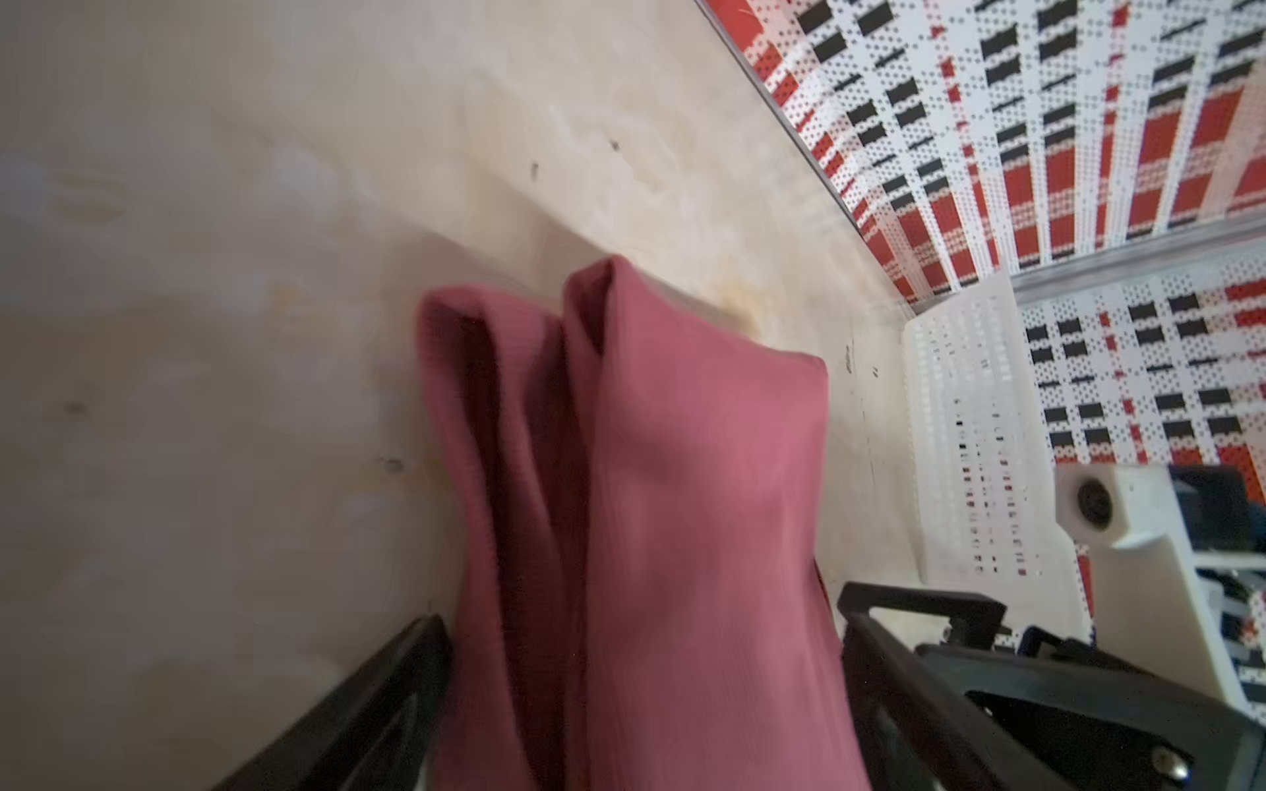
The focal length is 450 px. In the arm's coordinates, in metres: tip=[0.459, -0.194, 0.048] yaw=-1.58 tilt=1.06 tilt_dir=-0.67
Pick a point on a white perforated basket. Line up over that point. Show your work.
White perforated basket: pixel (972, 444)
Where the gripper would land: (533, 626)
Error right in the picture ≈ 0.436 m
Error up in the picture ≈ 0.098 m
Picture right, in the arm's axes = (cos(yaw), sin(yaw)) = (cos(-1.58), sin(-1.58)) = (-0.009, -1.000)
Picture up, in the arm's axes = (-sin(yaw), cos(yaw)) = (1.000, -0.009)
Move = error right * picture right + error up * picture up = 0.436 * (-0.009, -1.000) + 0.098 * (1.000, -0.009) = (0.094, -0.437) m
New position = tip + move = (0.459, -0.194) + (0.094, -0.437) = (0.553, -0.631) m
Length of the move = sqrt(0.094^2 + (-0.437)^2) = 0.447 m
Lined up to begin with (within 0.02 m)? 0.447 >= 0.02, so no
